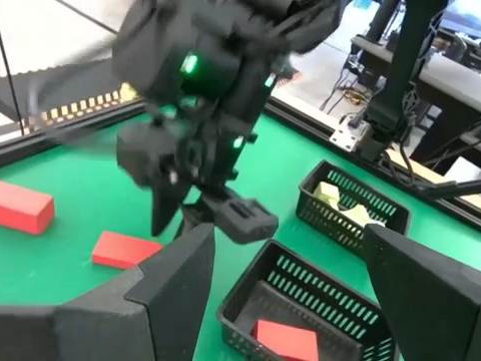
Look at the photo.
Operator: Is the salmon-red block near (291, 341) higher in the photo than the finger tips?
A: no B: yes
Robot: A: no
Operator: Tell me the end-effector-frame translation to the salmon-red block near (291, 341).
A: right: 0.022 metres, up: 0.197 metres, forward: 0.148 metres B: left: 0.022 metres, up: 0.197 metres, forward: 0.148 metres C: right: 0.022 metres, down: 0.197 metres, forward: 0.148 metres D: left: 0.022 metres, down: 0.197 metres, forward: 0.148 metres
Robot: C: right: 0.022 metres, down: 0.197 metres, forward: 0.148 metres
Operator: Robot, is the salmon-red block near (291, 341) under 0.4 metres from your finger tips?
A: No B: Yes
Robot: B: Yes
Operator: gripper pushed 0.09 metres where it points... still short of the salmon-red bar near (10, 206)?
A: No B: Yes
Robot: B: Yes
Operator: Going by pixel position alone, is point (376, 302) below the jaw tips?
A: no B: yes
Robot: B: yes
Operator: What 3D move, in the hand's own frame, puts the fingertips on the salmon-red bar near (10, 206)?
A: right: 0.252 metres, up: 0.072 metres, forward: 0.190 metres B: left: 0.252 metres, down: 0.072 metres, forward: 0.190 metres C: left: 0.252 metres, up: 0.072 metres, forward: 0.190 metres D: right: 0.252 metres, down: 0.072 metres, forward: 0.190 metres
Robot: B: left: 0.252 metres, down: 0.072 metres, forward: 0.190 metres
